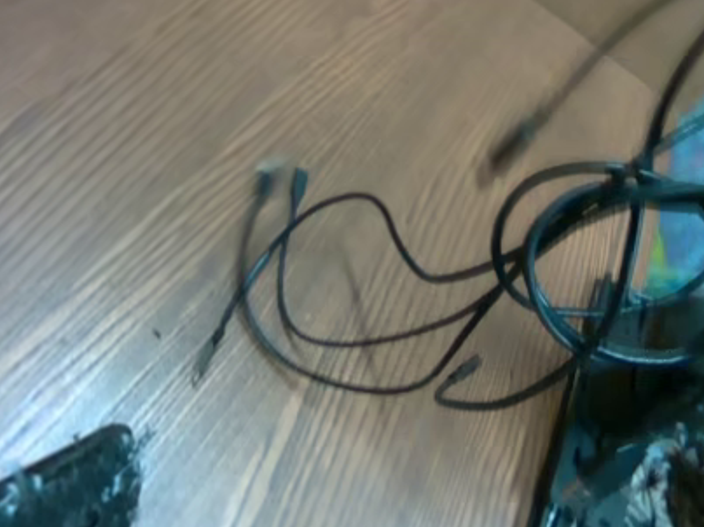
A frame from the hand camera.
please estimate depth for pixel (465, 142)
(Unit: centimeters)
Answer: About 60.0 cm from the camera.
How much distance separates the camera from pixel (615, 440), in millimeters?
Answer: The camera is 404 mm from pixel (615, 440).
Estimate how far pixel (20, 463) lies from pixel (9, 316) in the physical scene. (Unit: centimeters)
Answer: Estimated: 9.2 cm.
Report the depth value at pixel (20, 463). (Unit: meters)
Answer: It's 0.345 m away.
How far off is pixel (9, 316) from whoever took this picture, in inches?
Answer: Around 14.9 in.
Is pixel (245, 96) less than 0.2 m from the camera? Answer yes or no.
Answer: no
